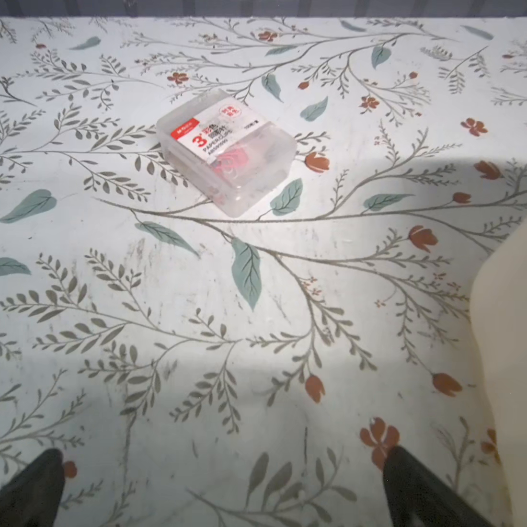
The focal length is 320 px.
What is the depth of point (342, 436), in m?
0.128
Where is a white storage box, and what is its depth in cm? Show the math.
Position in the image: (227, 148)
Edge pixels: (180, 106), (274, 188)
Size in pixels = sqrt((274 - 180)^2 + (188 - 106)^2) = 125 px
Physical size: about 7.1 cm
Depth = focal length * physical size / size in pixels = 320 * 7.1 / 125 = 18.2 cm
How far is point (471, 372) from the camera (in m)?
0.140
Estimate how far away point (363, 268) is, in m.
0.165
